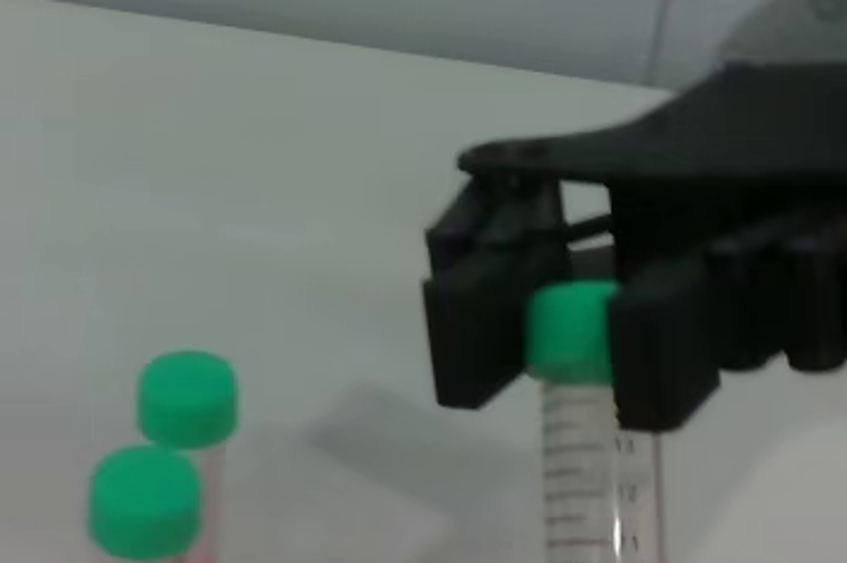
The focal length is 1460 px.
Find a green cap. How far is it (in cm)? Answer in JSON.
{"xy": [188, 393], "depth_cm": 29.2}
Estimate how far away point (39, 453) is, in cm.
45.6
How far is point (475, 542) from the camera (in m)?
0.44
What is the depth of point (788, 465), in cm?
49.0
